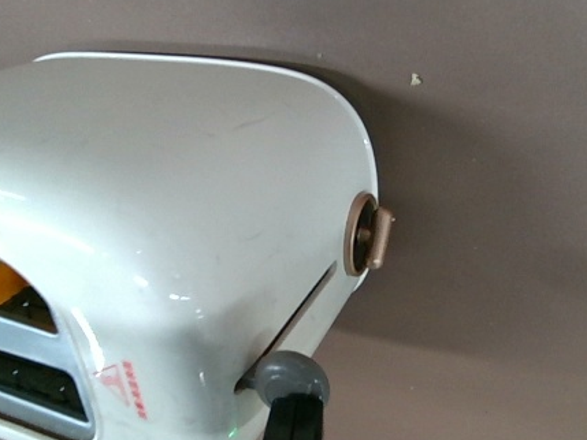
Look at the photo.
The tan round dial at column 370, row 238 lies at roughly 9 inches from the camera.
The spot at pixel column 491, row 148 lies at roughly 10 inches from the camera.
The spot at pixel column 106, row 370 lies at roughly 6 inches from the camera.
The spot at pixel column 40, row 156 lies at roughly 7 inches from the camera.
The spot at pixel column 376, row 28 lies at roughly 10 inches from the camera.
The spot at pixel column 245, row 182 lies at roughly 7 inches from the camera.
